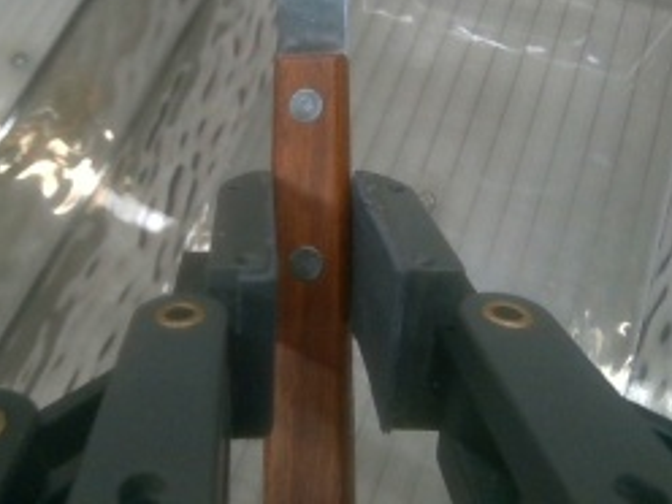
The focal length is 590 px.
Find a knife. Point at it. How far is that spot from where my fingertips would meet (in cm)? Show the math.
Where the fingertips would meet: at (305, 213), depth ≈ 11.2 cm
Knife: at (310, 440), depth ≈ 8.4 cm
Ahead = object depth - fingertip depth = 8.4 - 11.2 = -2.8 cm
Right of the fingertips ≈ -0.2 cm
Down from the fingertips ≈ 3.1 cm
Total distance = sqrt(ahead^2 + right^2 + down^2) = sqrt((-2.8)^2 + (-0.2)^2 + 3.1^2) = 4.2 cm
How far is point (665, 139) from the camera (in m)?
0.208
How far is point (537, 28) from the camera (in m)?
0.234
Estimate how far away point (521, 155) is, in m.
0.213
